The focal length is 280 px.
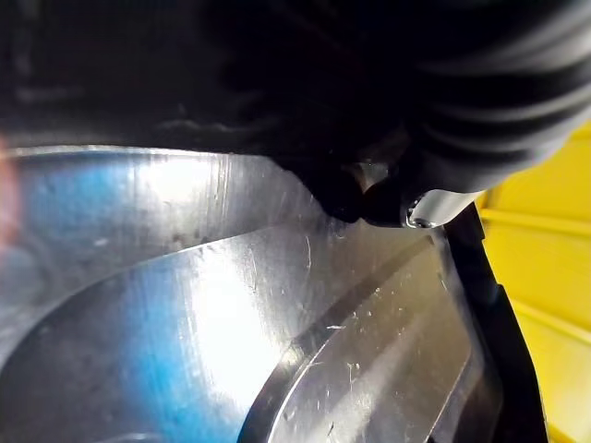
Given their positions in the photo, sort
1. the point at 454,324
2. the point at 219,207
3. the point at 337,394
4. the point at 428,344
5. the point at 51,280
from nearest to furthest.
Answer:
1. the point at 51,280
2. the point at 219,207
3. the point at 337,394
4. the point at 428,344
5. the point at 454,324

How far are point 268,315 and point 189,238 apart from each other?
0.04m

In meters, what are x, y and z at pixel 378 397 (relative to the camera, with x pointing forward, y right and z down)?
(0.122, 0.033, 0.073)

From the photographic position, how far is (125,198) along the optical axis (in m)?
0.07

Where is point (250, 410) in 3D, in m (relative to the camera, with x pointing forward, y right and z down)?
(0.091, -0.017, 0.058)

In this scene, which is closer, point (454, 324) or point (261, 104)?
point (261, 104)

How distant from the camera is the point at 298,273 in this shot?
10.3 cm

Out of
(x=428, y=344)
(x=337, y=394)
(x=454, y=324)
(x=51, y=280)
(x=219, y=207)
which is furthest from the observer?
(x=454, y=324)

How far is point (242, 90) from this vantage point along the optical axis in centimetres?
7.4

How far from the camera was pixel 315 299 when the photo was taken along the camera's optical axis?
0.11 meters

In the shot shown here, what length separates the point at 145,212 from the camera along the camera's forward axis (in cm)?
7.3

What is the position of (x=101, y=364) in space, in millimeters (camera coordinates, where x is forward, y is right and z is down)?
(67, -48, 32)

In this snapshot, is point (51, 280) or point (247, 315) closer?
point (51, 280)

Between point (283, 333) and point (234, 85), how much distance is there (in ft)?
0.26

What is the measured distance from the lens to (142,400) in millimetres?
71

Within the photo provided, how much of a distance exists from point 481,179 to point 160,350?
9.9 cm

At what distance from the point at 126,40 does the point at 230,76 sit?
0.03 meters

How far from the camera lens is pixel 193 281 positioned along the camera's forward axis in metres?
0.08

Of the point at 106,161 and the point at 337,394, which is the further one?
the point at 337,394

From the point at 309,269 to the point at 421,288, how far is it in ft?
0.27

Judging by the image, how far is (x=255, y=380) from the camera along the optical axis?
90 mm

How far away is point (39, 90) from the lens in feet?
0.17
